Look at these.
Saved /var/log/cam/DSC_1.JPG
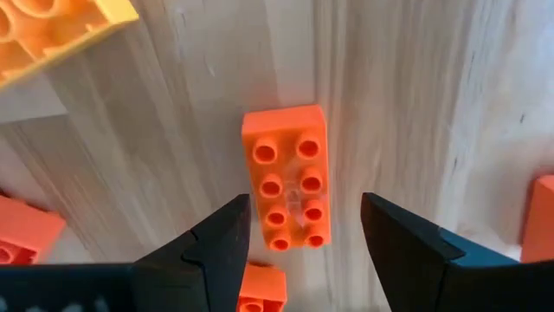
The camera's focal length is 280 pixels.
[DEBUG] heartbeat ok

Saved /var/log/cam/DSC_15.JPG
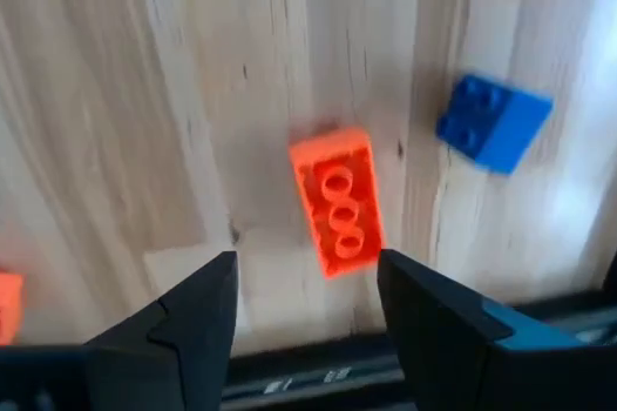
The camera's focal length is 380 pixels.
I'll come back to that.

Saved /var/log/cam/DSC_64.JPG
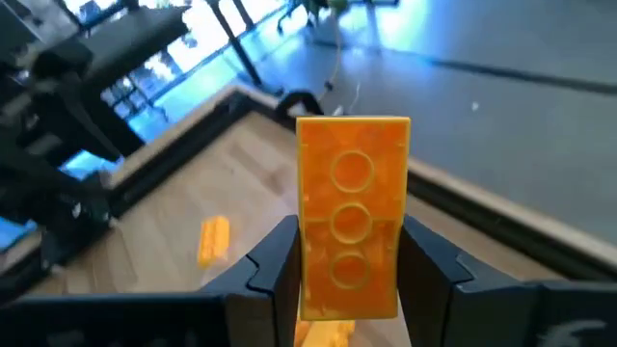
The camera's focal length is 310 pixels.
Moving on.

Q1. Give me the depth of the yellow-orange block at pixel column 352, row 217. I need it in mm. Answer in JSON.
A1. {"result_mm": 93}

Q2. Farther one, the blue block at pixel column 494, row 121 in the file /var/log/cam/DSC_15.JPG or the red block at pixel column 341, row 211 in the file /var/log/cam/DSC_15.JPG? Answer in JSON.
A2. {"result": "red block"}

